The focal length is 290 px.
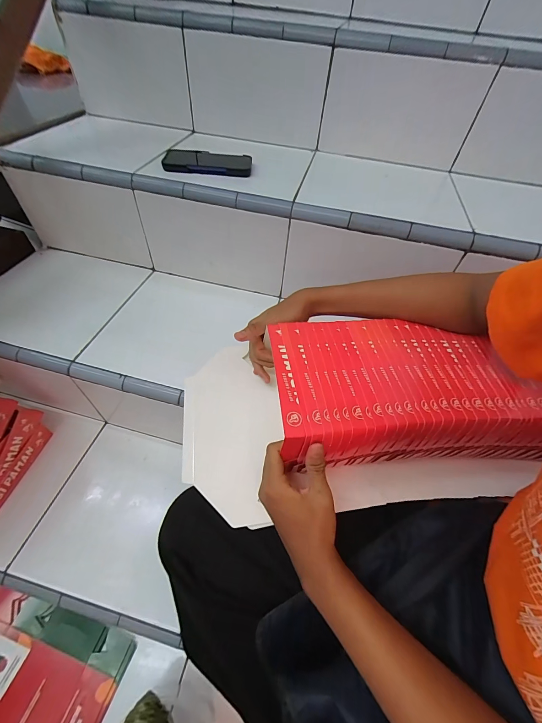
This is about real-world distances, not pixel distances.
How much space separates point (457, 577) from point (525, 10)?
1068mm

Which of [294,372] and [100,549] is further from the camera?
[100,549]

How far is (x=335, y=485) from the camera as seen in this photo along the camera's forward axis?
398mm

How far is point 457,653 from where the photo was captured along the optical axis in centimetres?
29.4

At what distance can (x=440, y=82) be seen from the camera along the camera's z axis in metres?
0.533

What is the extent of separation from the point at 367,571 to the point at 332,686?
0.367 feet

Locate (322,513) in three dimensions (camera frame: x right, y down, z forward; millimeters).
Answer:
(54, 161, 304)

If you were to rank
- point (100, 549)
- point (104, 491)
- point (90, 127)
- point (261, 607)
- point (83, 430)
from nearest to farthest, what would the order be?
point (261, 607) → point (100, 549) → point (104, 491) → point (83, 430) → point (90, 127)

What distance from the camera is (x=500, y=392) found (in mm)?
365

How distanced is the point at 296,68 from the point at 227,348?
605 millimetres

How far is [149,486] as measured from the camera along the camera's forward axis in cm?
55.7

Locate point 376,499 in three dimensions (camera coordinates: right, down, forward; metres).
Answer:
(0.143, 0.185, 0.389)

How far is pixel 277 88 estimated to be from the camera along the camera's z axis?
66.9cm

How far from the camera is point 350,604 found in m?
0.272

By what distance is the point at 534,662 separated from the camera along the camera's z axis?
239 mm

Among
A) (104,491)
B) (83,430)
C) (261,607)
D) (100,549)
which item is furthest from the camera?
(83,430)

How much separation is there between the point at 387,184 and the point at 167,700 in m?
0.982

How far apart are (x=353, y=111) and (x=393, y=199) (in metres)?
0.192

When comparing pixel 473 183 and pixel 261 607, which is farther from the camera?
pixel 473 183

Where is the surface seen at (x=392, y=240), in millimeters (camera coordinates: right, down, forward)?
(205, -205, 489)

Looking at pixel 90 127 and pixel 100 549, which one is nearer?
pixel 100 549

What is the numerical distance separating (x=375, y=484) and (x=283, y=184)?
70.6 centimetres

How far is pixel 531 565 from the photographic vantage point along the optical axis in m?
0.244
